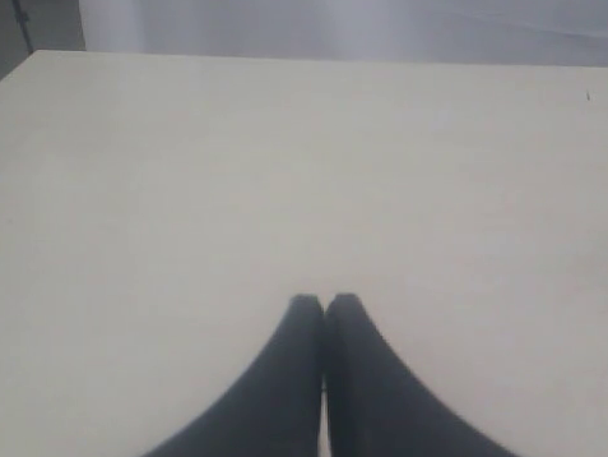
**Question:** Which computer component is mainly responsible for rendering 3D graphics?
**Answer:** The graphics card (GPU)

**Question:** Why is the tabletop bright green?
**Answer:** The tabletop isn't bright green; it is a pale cream colour.

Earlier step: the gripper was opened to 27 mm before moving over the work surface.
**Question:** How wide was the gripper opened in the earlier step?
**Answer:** The gripper was opened to 27 mm.

**Question:** What's the camera's distance to the desk seen at (180,189), in m? Digits only.
**Answer:** 0.474

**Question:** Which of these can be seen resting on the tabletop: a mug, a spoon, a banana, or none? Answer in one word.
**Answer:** None

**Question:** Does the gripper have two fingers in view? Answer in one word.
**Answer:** Yes

